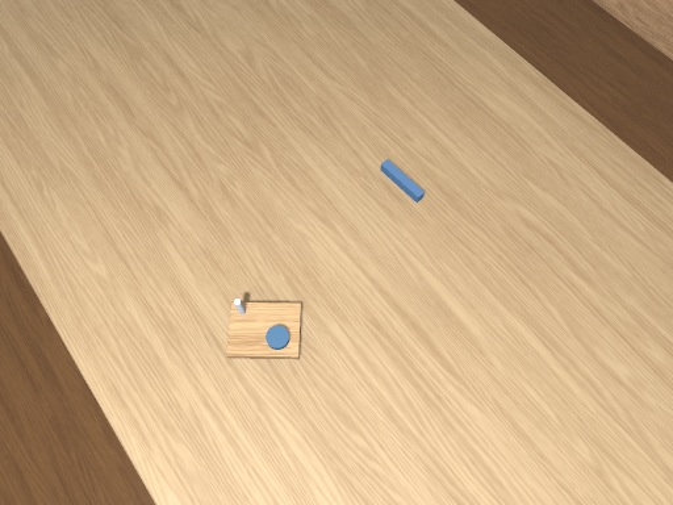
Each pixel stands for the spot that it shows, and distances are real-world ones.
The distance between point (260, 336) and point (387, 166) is 27 cm.
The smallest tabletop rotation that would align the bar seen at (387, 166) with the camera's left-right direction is 48°.
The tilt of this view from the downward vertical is 23°.
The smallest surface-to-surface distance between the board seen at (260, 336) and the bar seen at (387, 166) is 20 cm.
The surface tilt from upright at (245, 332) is 90°.
